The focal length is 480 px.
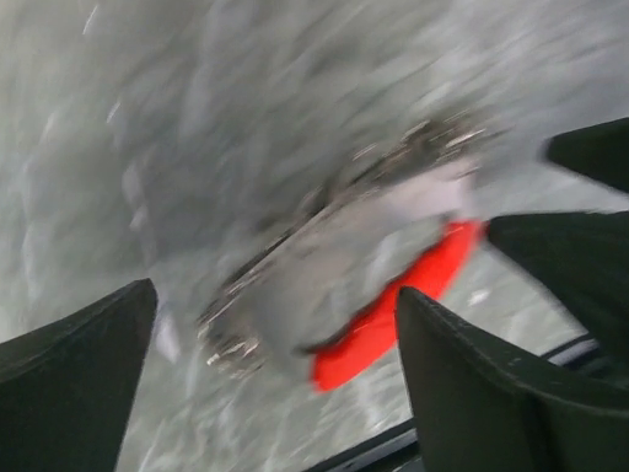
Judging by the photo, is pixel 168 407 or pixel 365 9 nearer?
pixel 365 9

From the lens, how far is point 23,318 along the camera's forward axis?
0.168 m

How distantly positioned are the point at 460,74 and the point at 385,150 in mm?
50

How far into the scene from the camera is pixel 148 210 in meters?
0.175

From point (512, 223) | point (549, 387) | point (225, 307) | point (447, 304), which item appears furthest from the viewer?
point (447, 304)

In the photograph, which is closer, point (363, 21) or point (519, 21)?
point (363, 21)

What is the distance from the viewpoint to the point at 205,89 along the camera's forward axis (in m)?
0.169

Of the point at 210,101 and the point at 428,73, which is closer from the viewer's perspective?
the point at 210,101

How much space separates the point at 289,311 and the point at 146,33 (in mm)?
131

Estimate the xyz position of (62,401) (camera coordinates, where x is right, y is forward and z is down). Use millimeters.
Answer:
(-47, 86, 31)

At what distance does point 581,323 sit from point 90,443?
0.165 m

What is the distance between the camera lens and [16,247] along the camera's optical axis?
0.520 ft

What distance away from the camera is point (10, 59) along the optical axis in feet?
0.456

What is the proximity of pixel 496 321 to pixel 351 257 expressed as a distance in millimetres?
129

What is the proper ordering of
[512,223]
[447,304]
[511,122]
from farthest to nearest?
[447,304]
[511,122]
[512,223]

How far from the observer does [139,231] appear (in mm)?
177

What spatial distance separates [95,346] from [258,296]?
11.5cm

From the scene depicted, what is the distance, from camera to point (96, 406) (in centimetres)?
10.1

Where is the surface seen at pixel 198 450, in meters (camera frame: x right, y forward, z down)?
(-0.056, 0.229, 0.104)

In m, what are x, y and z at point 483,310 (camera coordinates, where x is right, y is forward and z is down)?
(0.101, 0.293, 0.045)

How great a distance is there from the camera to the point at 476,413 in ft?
0.266

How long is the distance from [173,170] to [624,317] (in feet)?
0.548

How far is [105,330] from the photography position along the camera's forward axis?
105 mm
